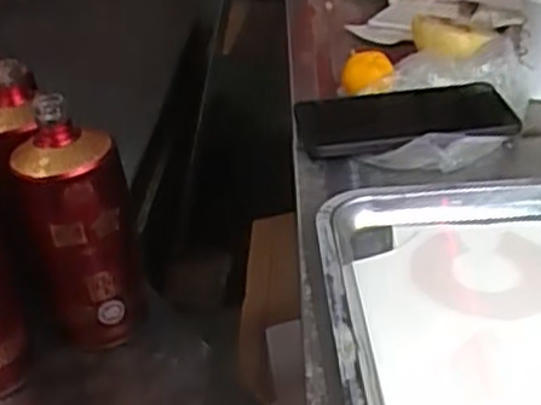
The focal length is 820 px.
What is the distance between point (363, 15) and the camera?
0.92 metres

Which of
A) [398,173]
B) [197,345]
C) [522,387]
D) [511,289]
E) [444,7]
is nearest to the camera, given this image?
[522,387]

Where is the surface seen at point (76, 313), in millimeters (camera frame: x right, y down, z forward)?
(-156, 90, 658)

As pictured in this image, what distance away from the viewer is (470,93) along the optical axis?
68.0 centimetres

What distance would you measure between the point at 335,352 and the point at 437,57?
1.238 feet

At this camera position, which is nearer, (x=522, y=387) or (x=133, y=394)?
(x=522, y=387)

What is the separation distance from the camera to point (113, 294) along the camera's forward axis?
25.54 inches

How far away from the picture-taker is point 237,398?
1.979 feet

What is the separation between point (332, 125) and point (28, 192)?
0.779ft

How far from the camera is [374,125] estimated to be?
0.64 m

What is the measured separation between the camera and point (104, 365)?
662 mm

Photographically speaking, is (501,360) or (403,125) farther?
(403,125)

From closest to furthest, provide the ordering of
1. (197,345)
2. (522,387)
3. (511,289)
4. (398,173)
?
(522,387) → (511,289) → (398,173) → (197,345)

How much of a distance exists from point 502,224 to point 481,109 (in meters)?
0.17

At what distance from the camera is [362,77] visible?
69.1 cm

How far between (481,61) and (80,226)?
0.36m

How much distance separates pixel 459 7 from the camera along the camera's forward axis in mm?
897

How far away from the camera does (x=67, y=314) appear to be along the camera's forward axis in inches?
25.90

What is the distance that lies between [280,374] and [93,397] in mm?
664

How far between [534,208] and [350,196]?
0.12m

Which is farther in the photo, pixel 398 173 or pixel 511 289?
pixel 398 173

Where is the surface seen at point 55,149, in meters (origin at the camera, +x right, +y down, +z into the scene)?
(-0.159, -0.039, 0.607)

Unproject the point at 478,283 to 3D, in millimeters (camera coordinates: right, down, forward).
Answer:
(121, 47, 473)
